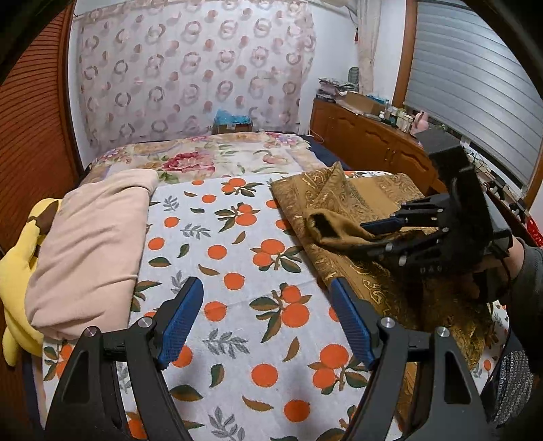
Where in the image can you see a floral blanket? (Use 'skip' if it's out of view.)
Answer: (204, 159)
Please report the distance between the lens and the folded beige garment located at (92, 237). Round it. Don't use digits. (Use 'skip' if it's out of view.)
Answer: Seven inches.
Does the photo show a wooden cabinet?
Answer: Yes.
